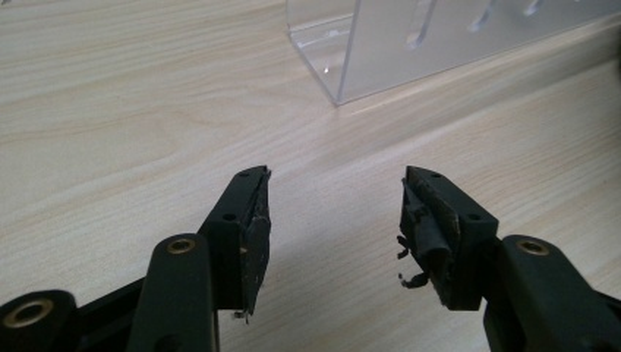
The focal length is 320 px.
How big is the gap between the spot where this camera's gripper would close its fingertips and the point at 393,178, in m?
0.045

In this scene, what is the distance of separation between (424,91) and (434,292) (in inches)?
4.24

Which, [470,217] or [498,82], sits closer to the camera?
[470,217]

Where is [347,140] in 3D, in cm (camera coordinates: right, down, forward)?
(1.8, -1.8, 15.6)

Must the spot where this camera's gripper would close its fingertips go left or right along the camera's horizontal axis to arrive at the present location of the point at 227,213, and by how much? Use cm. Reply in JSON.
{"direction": "left", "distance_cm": 2.9}

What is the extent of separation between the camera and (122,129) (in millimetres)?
151

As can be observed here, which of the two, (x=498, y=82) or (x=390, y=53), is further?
(x=498, y=82)

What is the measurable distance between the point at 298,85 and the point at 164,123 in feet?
0.232

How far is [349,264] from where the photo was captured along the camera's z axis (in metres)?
0.126

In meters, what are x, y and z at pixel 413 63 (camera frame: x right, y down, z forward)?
(0.053, -0.058, 0.164)

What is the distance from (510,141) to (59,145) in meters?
0.219

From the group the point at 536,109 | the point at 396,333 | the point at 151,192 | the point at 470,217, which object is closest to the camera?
the point at 470,217

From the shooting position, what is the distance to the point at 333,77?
176 millimetres

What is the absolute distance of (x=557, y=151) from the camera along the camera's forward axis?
0.530ft

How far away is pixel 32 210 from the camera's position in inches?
5.06

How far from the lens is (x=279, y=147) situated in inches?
5.96

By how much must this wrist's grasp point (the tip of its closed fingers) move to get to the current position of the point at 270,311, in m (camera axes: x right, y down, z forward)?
(-0.024, 0.042, 0.002)

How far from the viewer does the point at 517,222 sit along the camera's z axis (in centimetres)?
14.0

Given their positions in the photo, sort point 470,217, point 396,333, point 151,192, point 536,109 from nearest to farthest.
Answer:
point 470,217
point 396,333
point 151,192
point 536,109

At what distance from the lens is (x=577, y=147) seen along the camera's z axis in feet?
0.538

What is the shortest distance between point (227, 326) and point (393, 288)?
63 millimetres

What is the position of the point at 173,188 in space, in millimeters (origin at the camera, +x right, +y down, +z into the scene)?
(-59, 5, 137)

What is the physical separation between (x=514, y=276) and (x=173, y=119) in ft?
0.494

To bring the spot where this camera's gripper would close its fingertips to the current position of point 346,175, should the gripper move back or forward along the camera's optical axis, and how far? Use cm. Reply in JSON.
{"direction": "forward", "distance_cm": 3.3}

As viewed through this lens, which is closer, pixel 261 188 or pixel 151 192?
pixel 261 188

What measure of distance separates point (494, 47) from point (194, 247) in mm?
202

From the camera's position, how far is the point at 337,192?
0.465 feet
